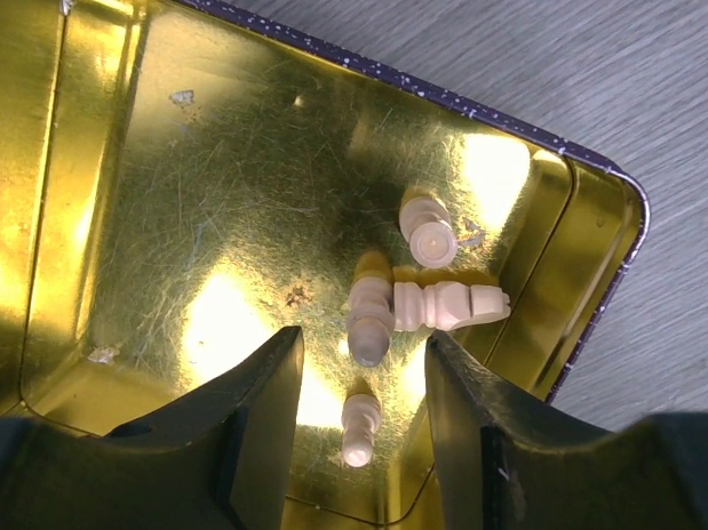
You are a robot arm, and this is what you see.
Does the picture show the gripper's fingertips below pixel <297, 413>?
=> No.
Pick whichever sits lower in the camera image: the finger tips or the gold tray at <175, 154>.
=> The finger tips are lower in the camera image.
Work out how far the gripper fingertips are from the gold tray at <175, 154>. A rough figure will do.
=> My estimate: 3in.
